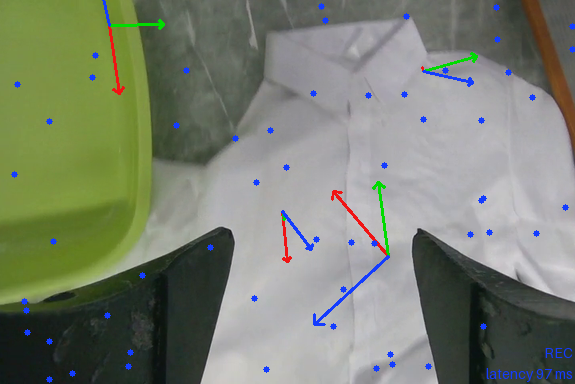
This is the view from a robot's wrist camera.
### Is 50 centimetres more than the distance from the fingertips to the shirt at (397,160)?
Yes.

